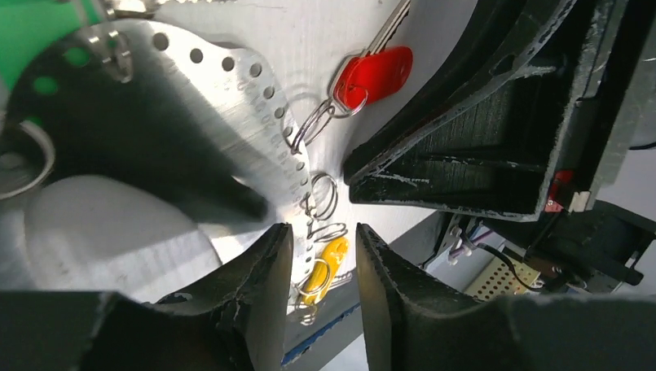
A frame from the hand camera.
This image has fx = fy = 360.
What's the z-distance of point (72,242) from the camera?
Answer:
0.099 m
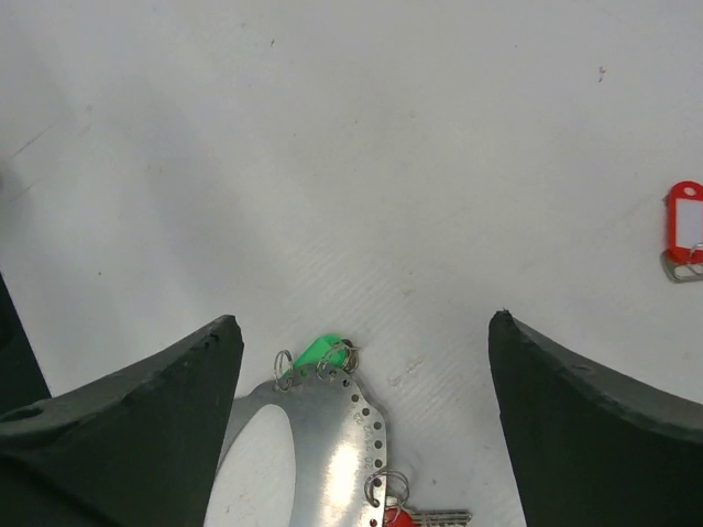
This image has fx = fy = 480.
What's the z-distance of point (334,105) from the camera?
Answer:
0.332 m
